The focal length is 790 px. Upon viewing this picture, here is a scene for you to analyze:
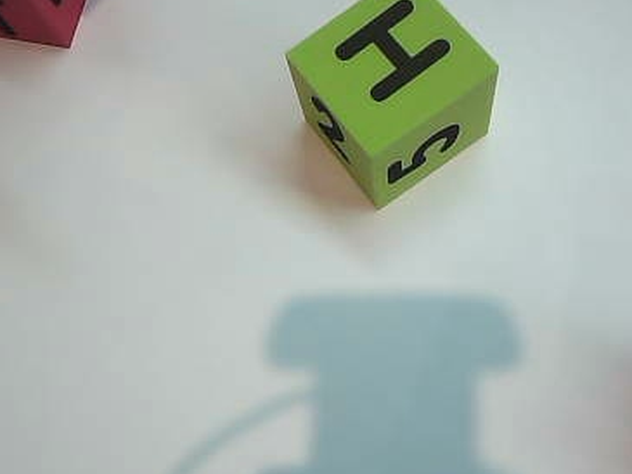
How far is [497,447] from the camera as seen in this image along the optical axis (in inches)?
10.74

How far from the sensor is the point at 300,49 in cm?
27.4

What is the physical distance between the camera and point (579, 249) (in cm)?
29.2

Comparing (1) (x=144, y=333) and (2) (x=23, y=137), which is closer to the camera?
(1) (x=144, y=333)

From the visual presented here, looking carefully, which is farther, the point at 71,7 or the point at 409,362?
the point at 71,7

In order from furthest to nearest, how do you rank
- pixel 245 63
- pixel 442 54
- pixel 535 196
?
1. pixel 245 63
2. pixel 535 196
3. pixel 442 54

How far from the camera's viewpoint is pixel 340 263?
0.987 ft

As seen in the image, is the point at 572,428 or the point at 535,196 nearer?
the point at 572,428

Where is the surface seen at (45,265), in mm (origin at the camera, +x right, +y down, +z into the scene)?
(-110, 12, 316)

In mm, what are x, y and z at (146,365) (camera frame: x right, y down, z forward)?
(-65, 50, 297)

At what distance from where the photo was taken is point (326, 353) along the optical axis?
0.290 meters

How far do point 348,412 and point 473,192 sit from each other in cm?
9.5

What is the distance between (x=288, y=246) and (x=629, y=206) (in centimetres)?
12.5

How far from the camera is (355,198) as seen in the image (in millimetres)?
308

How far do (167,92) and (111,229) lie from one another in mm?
63

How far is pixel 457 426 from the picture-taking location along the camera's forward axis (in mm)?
277

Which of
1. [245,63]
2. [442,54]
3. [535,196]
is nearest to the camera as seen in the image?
[442,54]

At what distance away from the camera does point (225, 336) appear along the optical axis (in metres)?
0.297

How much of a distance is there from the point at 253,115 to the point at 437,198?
0.083 meters

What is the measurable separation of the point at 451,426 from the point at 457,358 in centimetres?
2.4

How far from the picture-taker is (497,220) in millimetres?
299

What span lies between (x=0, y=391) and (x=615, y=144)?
253 millimetres

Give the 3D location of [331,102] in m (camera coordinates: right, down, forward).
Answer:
(0.005, -0.045, 0.266)
